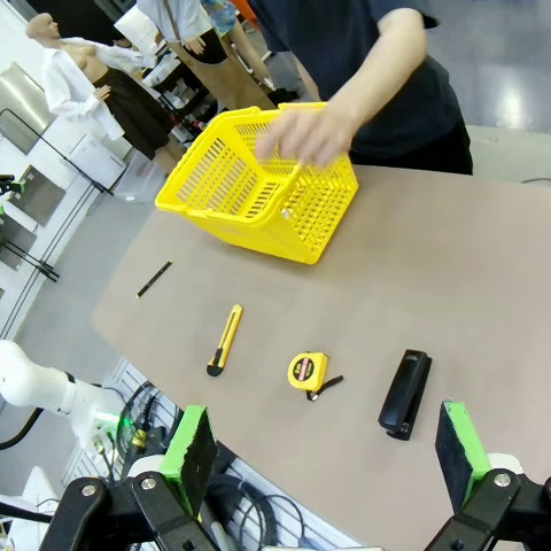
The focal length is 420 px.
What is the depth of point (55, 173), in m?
3.457
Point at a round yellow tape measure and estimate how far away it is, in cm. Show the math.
Location: (305, 373)
Edge pixels: (298, 355), (323, 389)
Size in pixels = √((323 - 298)² + (389 - 355)²) = 42 px
True size ≈ 6.8 cm
Distance from the camera = focal length · true size / size in pixels = 420 · 6.8 / 42 = 68.0 cm
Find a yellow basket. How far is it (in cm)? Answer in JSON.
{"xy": [280, 207], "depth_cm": 60.5}
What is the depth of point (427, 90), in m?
0.788
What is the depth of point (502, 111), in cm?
190.9
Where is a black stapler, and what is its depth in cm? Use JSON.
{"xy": [401, 406], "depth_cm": 50.6}
